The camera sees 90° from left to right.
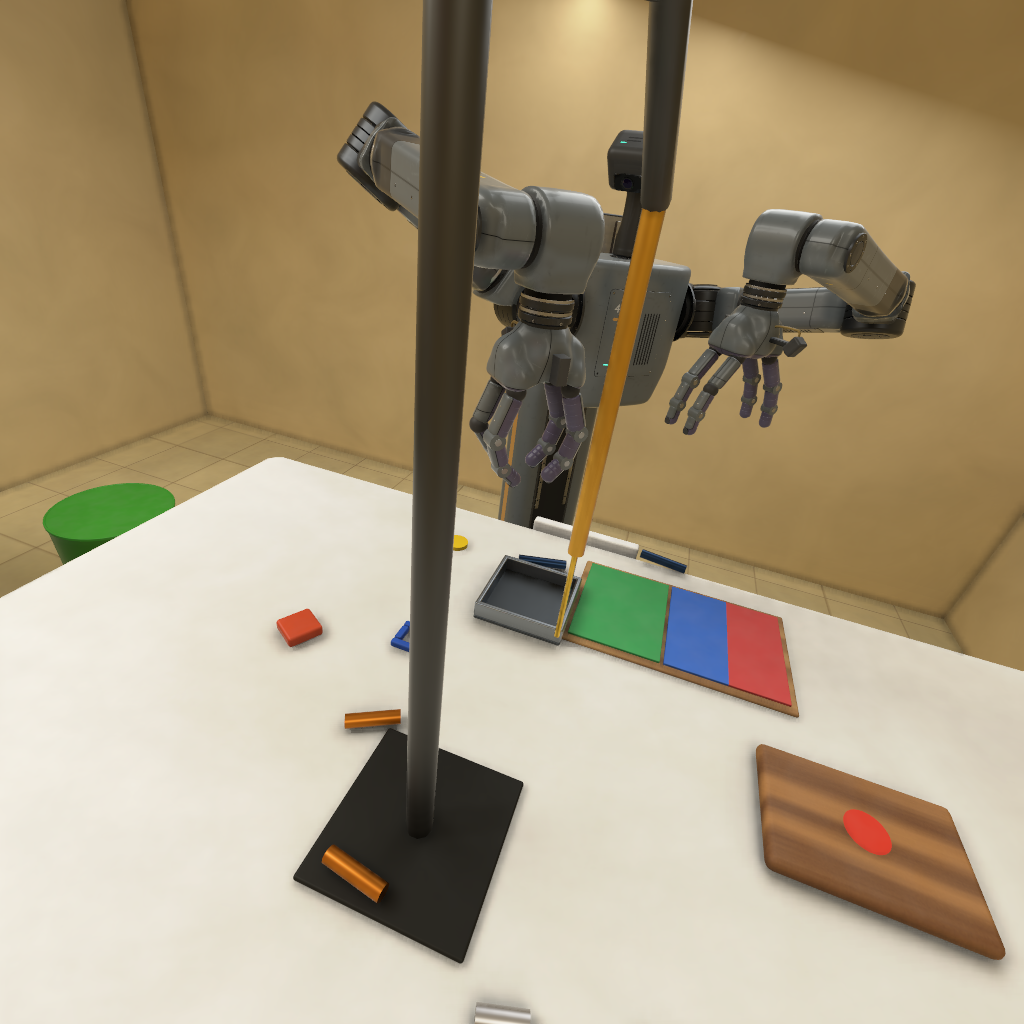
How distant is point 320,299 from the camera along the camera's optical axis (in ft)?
8.262

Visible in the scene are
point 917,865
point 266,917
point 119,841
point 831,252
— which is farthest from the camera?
point 831,252

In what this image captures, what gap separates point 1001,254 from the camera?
5.409 ft

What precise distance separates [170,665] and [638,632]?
60.4cm

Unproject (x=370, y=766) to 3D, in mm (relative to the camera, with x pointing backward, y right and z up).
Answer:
(-528, -146, -263)

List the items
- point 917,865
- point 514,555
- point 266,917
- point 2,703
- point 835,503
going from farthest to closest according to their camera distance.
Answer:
point 835,503 → point 514,555 → point 2,703 → point 917,865 → point 266,917

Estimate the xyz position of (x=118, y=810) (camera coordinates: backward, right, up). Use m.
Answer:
(-0.471, -0.362, -0.275)

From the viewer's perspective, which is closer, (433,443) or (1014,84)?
(433,443)

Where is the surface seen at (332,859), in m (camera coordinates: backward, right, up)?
(-0.439, -0.154, -0.298)

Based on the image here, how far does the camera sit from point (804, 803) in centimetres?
53.7

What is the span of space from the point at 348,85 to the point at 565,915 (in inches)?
105.90

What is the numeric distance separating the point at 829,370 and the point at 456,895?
84.75 inches

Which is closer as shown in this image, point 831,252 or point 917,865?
point 917,865

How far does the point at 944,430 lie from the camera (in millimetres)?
1922

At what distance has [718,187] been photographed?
1.806m

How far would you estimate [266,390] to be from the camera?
2.893m

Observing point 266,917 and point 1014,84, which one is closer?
point 266,917

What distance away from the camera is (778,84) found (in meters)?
1.635

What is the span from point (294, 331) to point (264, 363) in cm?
30.5

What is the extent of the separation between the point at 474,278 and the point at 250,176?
7.026 ft

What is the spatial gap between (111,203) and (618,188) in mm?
2554

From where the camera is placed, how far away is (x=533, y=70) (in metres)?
1.824

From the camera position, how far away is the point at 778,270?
0.715 m
